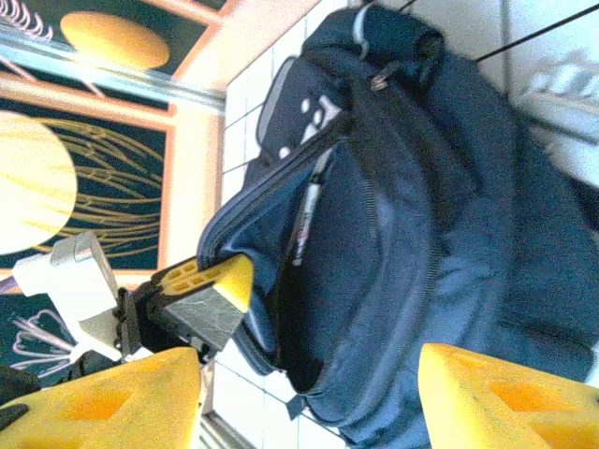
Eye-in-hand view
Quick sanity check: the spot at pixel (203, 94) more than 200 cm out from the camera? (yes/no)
No
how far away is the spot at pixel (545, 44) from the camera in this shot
About 28.9 cm
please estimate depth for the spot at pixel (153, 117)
About 80.2 cm
